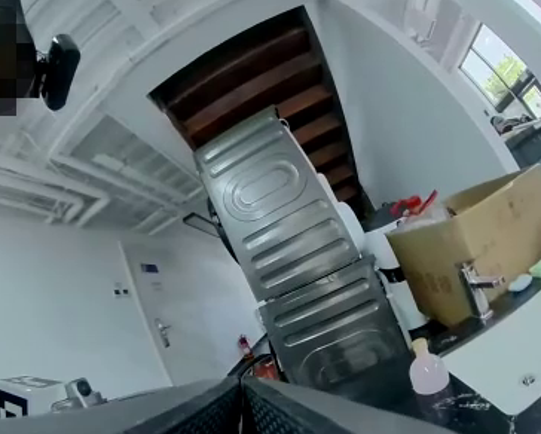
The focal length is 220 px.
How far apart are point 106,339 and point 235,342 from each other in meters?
2.28

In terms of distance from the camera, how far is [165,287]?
98.35 inches

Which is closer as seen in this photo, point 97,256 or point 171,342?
point 97,256

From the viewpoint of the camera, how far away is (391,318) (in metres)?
0.79

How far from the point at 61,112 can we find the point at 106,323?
172.0 centimetres

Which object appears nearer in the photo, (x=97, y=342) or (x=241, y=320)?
(x=97, y=342)

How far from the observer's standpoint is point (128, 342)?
60.87 inches

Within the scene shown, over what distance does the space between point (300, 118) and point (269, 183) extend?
47.81 inches

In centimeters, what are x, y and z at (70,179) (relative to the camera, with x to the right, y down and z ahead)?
(-155.0, -37.5, 139.7)

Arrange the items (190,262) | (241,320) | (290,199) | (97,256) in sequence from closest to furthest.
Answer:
1. (290,199)
2. (97,256)
3. (190,262)
4. (241,320)

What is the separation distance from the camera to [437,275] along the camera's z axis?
73.5 cm

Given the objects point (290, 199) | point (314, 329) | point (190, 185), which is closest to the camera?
point (314, 329)

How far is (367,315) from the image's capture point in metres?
0.80

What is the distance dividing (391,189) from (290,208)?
1489 mm

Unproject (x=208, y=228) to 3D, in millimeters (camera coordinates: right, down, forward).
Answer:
(-1076, 179, 3831)

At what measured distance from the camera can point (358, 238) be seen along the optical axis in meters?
0.91

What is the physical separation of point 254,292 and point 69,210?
188.0cm

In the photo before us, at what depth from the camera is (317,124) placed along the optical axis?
2.03 meters

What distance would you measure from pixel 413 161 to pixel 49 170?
2.66m

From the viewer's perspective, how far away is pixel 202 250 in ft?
12.89

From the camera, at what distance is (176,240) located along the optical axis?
3332 mm

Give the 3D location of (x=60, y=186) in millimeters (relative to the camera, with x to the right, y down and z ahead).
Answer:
(-1701, -337, 1413)

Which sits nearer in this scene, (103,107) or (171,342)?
(103,107)
